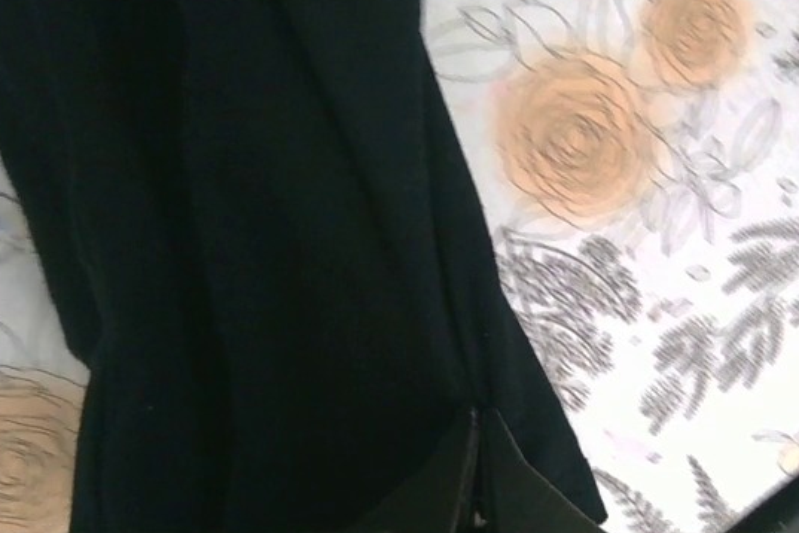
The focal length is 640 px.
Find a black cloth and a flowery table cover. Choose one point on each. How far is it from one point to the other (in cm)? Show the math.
Black cloth: at (215, 110), depth: about 14.2 cm
Flowery table cover: at (793, 160), depth: about 16.9 cm
Offset across the image: about 14.2 cm
Depth offset = 16.9 - 14.2 = 2.7 cm
Total distance = sqrt(offset across the image^2 + depth offset^2) = sqrt(14.2^2 + 2.7^2) = 14.5 cm
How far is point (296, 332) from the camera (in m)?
0.150
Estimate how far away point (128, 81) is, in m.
0.137
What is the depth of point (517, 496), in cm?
9.4
